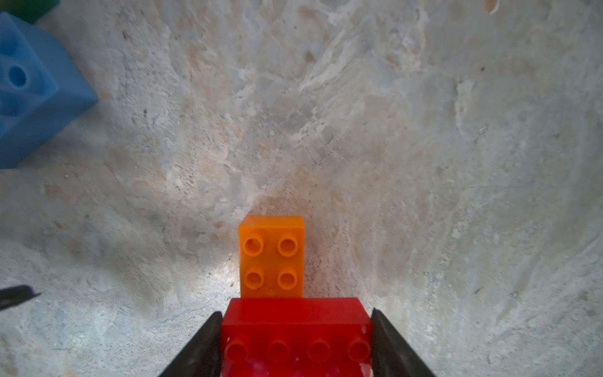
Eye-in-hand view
Operator: How far are the spot at pixel (201, 289) and the spot at pixel (356, 143) from each other? Measure in m.
Robot: roughly 0.120 metres
Operator: How far back from the lens is the spot at pixel (201, 289)? Measure in m.
Robot: 0.127 metres.
Operator: Please compare the spot at pixel (89, 292) and the spot at pixel (256, 62) and say which is nearer to the camera.
Robot: The closer one is the spot at pixel (256, 62).
Operator: depth from camera for the spot at pixel (356, 143)
Measure in m.
Robot: Somewhere near 0.113 metres.
